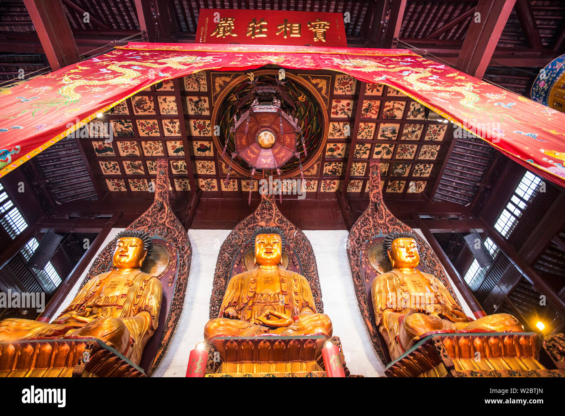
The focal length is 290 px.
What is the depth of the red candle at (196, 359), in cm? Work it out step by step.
Edges: (201, 341), (194, 377)
True size ≈ 23.7 cm
Size in pixels = √((201 - 194)² + (377 - 341)²) = 37 px
Distance = focal length × true size / size in pixels = 290 × 23.7 / 37 = 185.8 cm
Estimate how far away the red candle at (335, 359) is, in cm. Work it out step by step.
Edges: (327, 341), (336, 377)
True size ≈ 27.3 cm
Size in pixels = √((336 - 327)² + (377 - 341)²) = 37 px
Distance = focal length × true size / size in pixels = 290 × 27.3 / 37 = 214.0 cm
